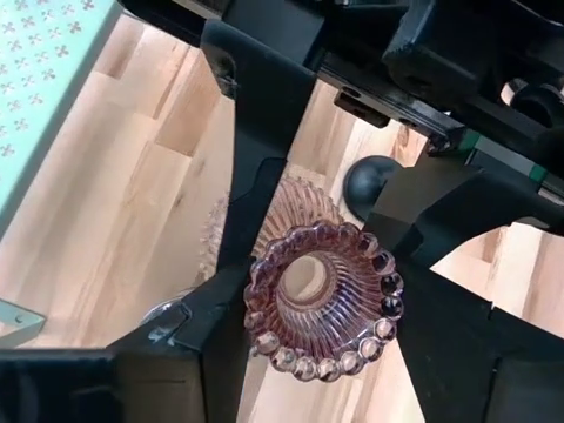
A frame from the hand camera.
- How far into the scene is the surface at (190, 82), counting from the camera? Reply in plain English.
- Its depth is about 36.5cm.
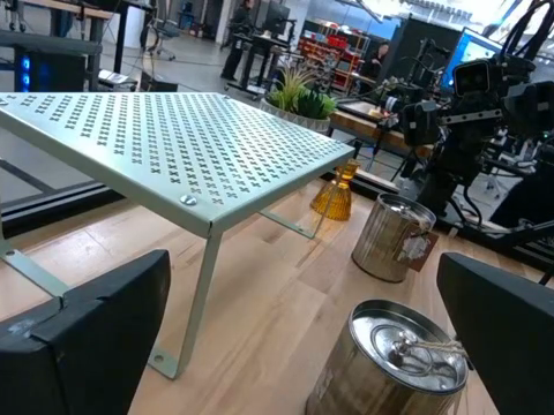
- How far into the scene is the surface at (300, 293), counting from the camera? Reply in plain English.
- Its depth is about 39.8cm.
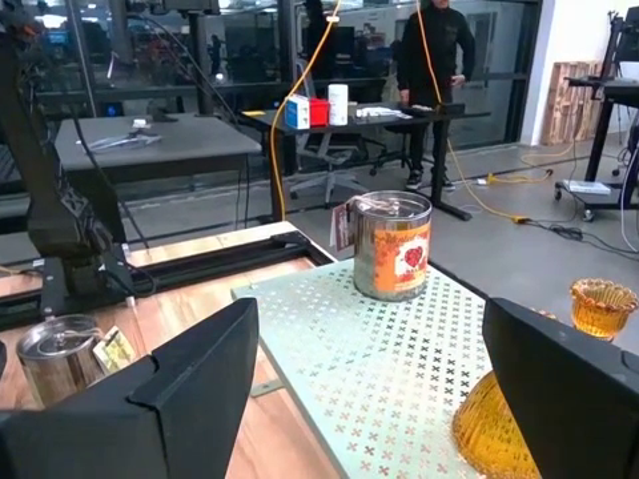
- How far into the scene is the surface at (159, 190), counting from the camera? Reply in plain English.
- Its depth is about 375.1cm.
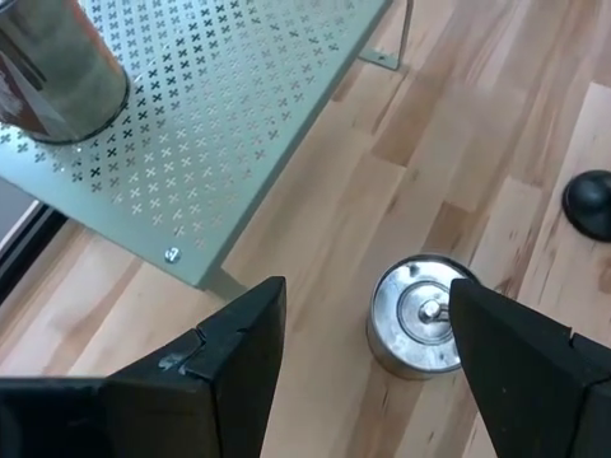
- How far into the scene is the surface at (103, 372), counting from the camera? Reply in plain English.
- Its depth is about 35.2cm.
